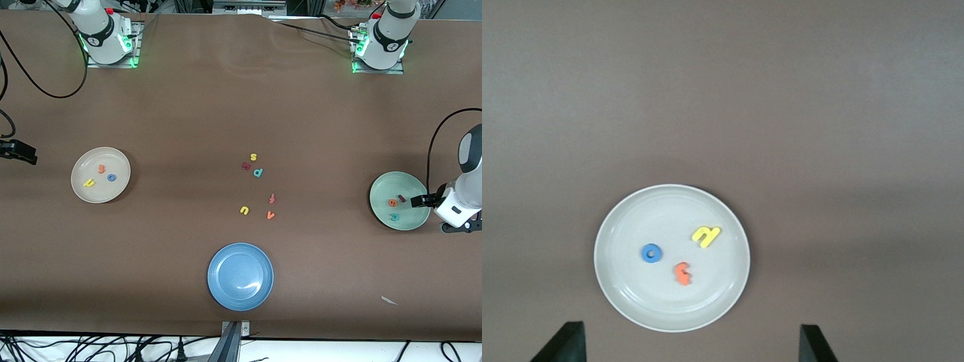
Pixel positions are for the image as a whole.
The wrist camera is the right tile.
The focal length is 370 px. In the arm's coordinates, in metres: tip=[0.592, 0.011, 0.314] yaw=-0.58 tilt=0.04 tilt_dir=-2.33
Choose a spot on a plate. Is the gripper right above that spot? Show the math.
Plate: pixel (619, 274)
Where the gripper would land: (710, 209)
Offset right in the picture ≈ -0.124 m
Offset up in the picture ≈ -0.086 m
Picture right, in the arm's axes = (cos(yaw), sin(yaw)) = (cos(-0.58), sin(-0.58)) = (0.836, -0.548)
Picture up, in the arm's axes = (-sin(yaw), cos(yaw)) = (0.548, 0.836)
Move = offset right · picture right + offset up · picture up = -0.124 · (0.836, -0.548) + (-0.086) · (0.548, 0.836) = (-0.151, -0.004) m
New position = tip + move = (0.592, 0.011) + (-0.151, -0.004) = (0.441, 0.007) m
Distance to move = √((-0.151)² + (-0.004)²) = 0.151 m
Lined up (within 0.02 m)? 0.151 ≥ 0.02, so no
